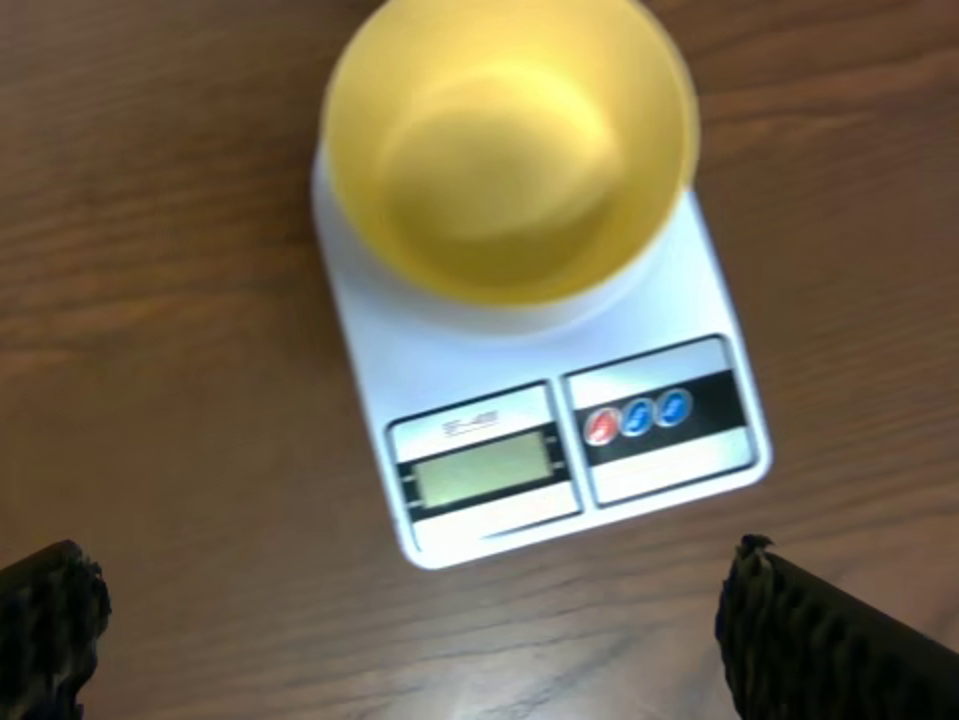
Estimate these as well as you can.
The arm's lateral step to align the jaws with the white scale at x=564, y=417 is 59 mm right.
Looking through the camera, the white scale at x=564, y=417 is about 259 mm away.
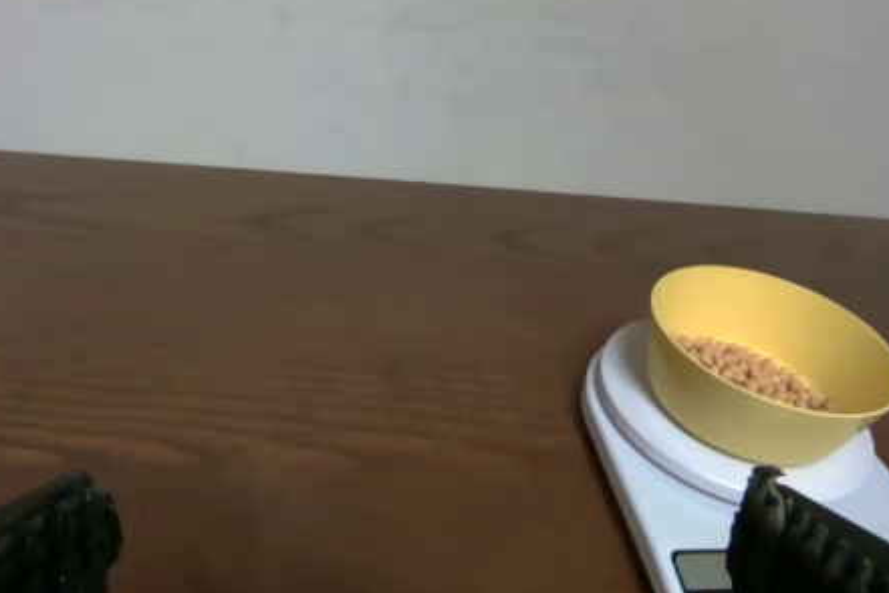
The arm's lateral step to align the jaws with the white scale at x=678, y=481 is 115 mm right.
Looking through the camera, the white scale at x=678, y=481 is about 302 mm away.
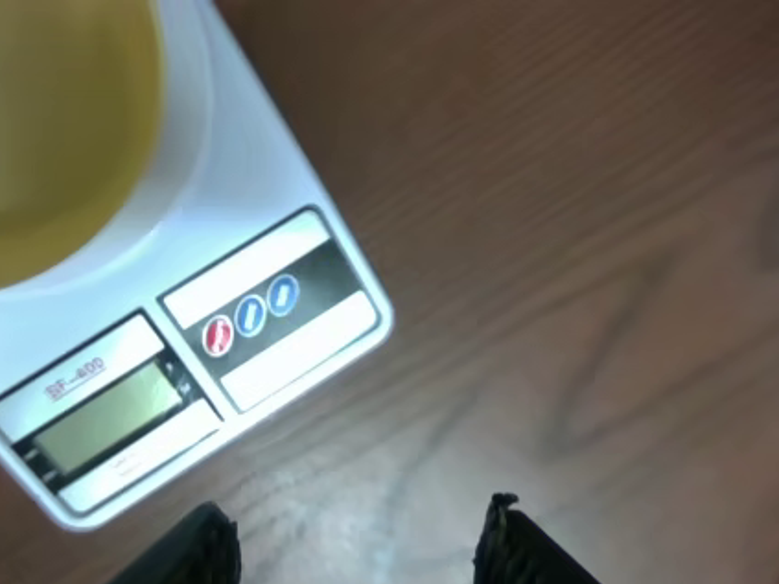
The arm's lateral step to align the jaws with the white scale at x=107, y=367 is 92 mm left.
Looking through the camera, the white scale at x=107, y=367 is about 216 mm away.
